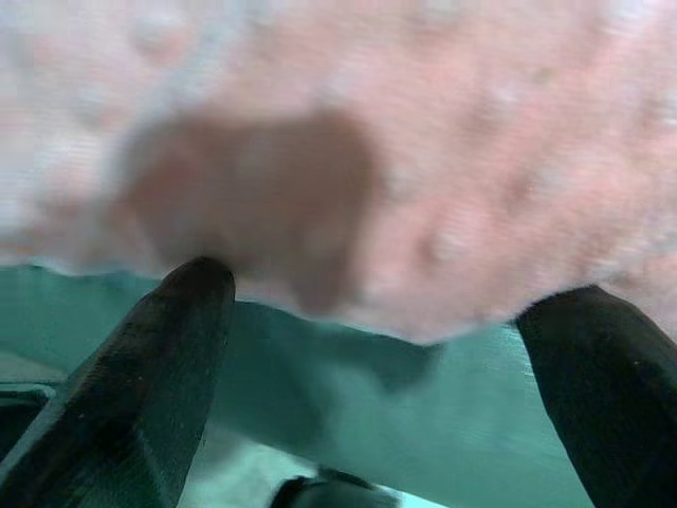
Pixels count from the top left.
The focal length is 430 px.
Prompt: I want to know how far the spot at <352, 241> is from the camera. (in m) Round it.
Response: approx. 0.08 m

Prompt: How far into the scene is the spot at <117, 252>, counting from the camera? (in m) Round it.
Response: approx. 0.10 m

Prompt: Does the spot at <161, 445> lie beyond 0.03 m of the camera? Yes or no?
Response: yes

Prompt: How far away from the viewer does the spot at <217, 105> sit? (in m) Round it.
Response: approx. 0.07 m

